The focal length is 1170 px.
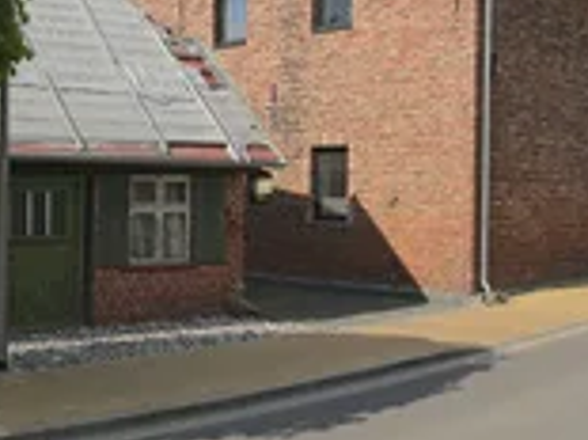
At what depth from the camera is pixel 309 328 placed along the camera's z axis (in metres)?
15.1

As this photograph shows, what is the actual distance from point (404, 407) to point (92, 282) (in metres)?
6.63

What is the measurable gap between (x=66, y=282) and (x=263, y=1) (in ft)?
30.8

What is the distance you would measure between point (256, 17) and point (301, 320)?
29.3ft

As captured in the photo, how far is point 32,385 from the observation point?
11290mm

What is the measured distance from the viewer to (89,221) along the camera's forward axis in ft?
50.8

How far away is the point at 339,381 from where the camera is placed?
11272mm

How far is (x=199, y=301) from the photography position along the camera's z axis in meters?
16.5

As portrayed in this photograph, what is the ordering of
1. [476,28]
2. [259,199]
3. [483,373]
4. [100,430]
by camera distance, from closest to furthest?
[100,430]
[483,373]
[476,28]
[259,199]

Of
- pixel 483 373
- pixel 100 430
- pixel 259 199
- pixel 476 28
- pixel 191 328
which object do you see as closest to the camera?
pixel 100 430

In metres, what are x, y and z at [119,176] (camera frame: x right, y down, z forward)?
(-2.08, -0.57, 15.65)

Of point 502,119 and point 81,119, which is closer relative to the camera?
point 81,119

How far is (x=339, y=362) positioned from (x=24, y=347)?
3780 millimetres

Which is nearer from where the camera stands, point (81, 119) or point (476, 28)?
point (81, 119)

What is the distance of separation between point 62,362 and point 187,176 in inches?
162

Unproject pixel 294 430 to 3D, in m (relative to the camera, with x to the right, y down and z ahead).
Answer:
(0.04, 1.58, 9.16)

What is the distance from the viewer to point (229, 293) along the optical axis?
16754 mm

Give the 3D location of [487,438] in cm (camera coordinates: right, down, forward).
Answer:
(139, 158, 846)

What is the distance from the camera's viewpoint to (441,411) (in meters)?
9.59

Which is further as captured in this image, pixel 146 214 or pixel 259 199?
pixel 259 199

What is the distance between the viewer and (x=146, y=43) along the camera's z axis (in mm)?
18089

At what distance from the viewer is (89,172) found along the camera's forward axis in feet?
50.7

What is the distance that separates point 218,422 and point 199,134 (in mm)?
7177
